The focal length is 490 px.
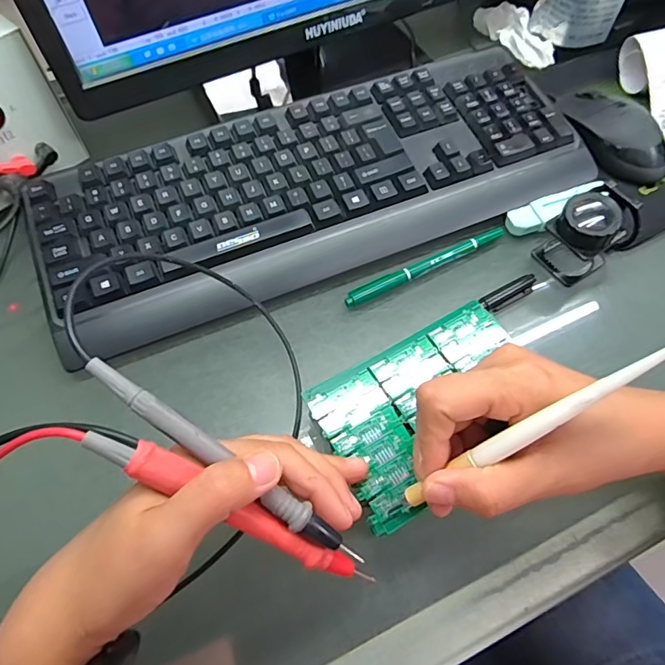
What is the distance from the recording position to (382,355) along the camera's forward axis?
0.980 ft

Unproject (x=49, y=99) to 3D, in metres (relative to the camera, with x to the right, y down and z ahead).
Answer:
(-0.218, -0.179, 0.375)

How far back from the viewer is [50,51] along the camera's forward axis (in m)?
0.338

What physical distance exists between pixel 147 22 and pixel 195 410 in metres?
0.566

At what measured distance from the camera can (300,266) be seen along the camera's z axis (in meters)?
0.366

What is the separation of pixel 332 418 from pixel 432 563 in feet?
0.330

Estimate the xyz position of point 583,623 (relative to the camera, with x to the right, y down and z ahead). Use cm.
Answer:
(23.8, 27.5, 46.2)

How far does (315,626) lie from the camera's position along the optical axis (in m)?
0.272

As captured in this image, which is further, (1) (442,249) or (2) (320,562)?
(1) (442,249)

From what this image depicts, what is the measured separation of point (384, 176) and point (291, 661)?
32.8cm

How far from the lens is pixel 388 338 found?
34.9 cm

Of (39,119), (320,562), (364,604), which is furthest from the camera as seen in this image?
(39,119)

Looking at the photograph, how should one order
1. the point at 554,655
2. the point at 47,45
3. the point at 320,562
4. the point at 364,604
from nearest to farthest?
1. the point at 320,562
2. the point at 364,604
3. the point at 47,45
4. the point at 554,655

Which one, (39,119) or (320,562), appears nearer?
(320,562)

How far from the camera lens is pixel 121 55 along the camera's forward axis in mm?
358

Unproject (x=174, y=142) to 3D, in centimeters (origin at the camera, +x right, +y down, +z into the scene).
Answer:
(-12.6, -15.1, 38.9)

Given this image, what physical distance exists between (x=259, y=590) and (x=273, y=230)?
23.8 cm

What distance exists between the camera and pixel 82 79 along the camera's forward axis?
35.8cm

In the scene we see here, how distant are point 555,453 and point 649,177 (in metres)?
0.311

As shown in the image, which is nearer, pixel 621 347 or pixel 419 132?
pixel 621 347

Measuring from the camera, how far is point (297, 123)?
0.401 m

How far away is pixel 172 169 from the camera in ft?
1.238

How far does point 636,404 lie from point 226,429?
231 millimetres
